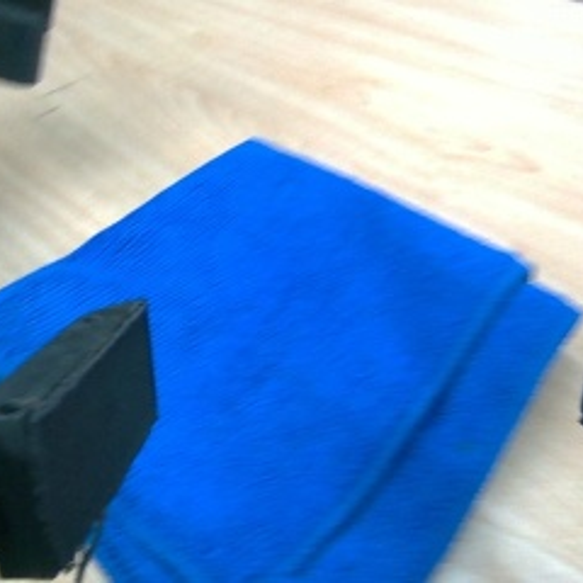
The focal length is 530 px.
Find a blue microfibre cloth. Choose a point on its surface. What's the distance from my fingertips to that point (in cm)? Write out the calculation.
Where the fingertips would meet: pixel (366, 322), depth ≈ 11.2 cm
Blue microfibre cloth: pixel (358, 334), depth ≈ 16.8 cm
Forward = object depth − fingertip depth = 16.8 − 11.2 = 5.6 cm
Right of the fingertips ≈ 0.2 cm
Down from the fingertips ≈ 0.7 cm
Distance = √(forward² + right² + down²) = √(5.6² + 0.2² + 0.7²) = 5.6 cm
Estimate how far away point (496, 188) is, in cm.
23.7
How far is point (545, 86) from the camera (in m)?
0.290
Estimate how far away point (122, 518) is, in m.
0.145
